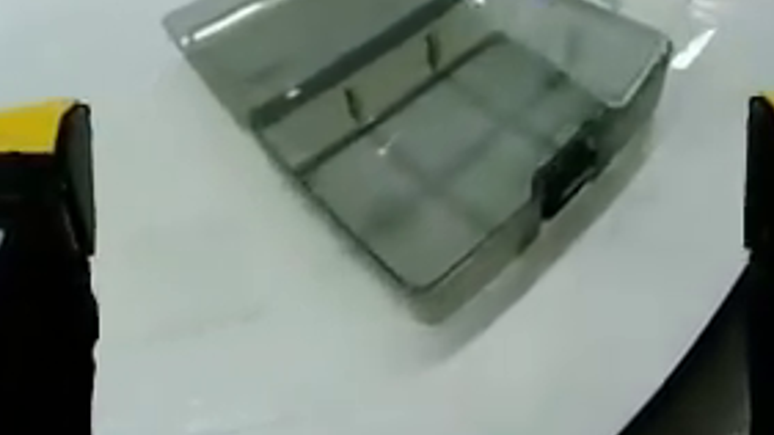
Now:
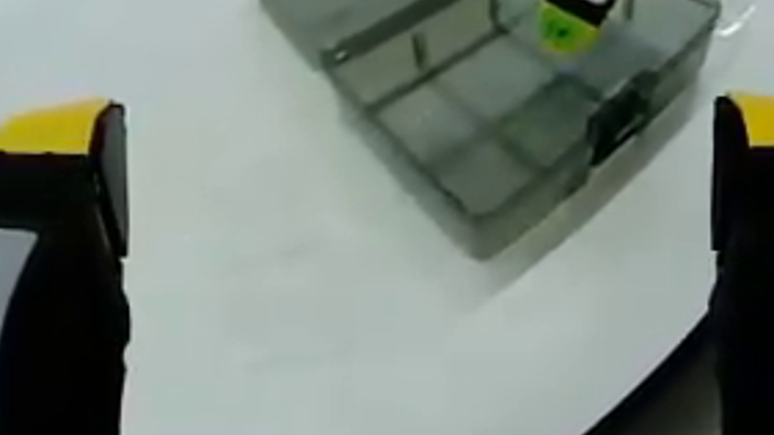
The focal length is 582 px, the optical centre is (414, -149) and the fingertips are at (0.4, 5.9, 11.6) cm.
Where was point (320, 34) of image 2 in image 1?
[250, 91]
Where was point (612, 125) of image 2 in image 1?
[559, 180]
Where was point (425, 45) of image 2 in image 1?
[359, 99]
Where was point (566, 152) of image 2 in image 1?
[517, 208]
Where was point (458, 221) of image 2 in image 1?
[398, 292]
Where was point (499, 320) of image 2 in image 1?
[447, 392]
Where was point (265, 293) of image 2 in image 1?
[207, 364]
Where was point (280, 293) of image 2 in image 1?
[221, 365]
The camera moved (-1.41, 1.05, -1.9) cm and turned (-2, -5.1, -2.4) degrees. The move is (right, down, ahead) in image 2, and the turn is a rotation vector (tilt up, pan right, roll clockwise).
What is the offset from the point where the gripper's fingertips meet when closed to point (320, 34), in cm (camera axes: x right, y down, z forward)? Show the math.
In image 1: (250, 91)
Lens distortion: too large to triangulate
Depth ≈ 29.1 cm
Right of the camera ≈ -4.9 cm
Down from the camera ≈ 9.6 cm
Offset = (right, down, depth) - fingertips = (-4.9, 9.6, 29.1) - (0.4, 5.9, 11.6) = (-5.3, 3.7, 17.5) cm
Between the fingers? no
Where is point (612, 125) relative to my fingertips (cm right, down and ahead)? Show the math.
In image 1: (559, 180)
Lens distortion: too large to triangulate
Depth ≈ 20.7 cm
Right of the camera ≈ 8.0 cm
Down from the camera ≈ 11.1 cm
Offset = (right, down, depth) - fingertips = (8.0, 11.1, 20.7) - (0.4, 5.9, 11.6) = (7.6, 5.2, 9.1) cm
Between the fingers? no
